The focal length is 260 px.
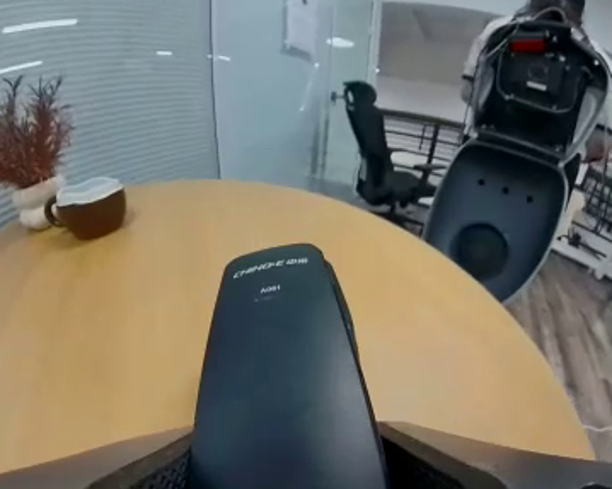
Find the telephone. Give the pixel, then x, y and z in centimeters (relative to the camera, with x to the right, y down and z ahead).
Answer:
(290,426), at (-0.4, 5.8, 6.9)

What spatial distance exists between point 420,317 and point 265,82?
135.7cm

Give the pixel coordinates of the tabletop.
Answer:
(43,362)

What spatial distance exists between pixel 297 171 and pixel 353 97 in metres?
0.57

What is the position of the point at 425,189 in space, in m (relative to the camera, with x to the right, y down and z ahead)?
(0.816, -0.394, 1.740)

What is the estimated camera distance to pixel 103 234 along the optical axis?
295 millimetres

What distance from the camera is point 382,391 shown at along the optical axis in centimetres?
13.3

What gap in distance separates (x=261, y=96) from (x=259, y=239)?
46.62 inches

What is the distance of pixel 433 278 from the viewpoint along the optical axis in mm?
249

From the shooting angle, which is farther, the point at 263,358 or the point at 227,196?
the point at 227,196

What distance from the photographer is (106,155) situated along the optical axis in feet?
2.20

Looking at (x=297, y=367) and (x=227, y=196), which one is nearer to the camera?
(x=297, y=367)

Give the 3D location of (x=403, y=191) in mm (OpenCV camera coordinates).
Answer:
(655, -370, 1740)

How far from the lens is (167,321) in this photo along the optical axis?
0.17 meters

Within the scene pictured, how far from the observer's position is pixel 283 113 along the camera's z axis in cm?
140.8

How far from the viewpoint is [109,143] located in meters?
0.67

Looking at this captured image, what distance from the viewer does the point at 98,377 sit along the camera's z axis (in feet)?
0.39

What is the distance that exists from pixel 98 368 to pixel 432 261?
32.6 cm

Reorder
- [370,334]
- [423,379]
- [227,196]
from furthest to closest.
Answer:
[227,196]
[370,334]
[423,379]
